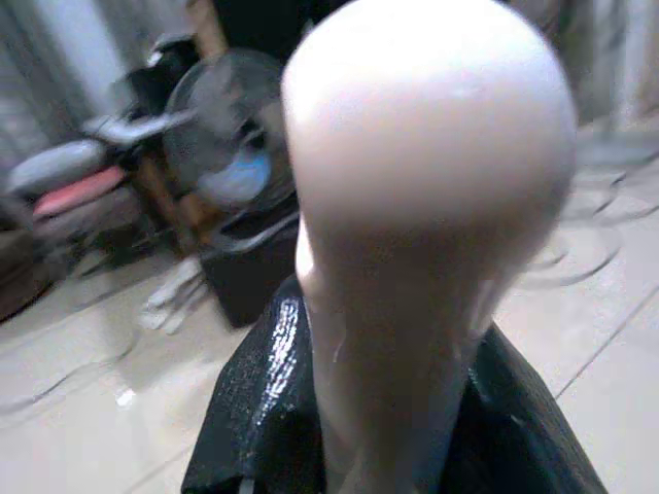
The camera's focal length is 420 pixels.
* **closer: the point at <395, 107> or the point at <188, 85>:** The point at <395, 107>.
* **Euclidean the point at <600, 379>–the point at <188, 85>:** 45.5 inches.
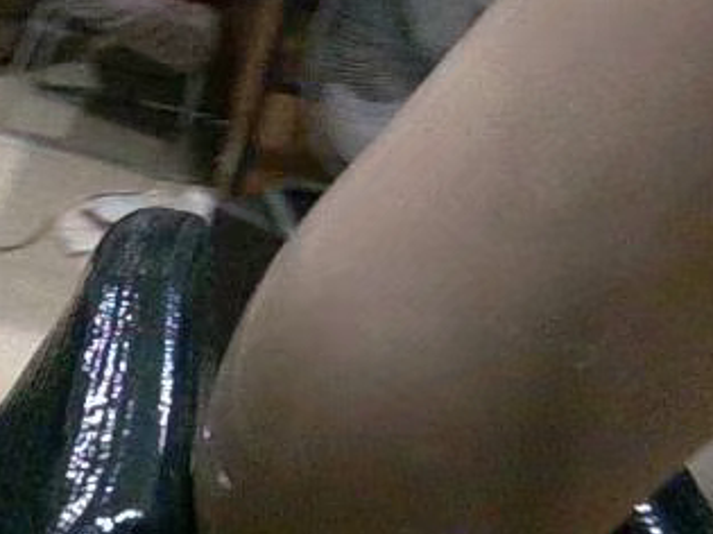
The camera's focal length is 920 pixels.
* **Euclidean the point at <243, 369>–the point at <118, 281>:** 0.7 inches.
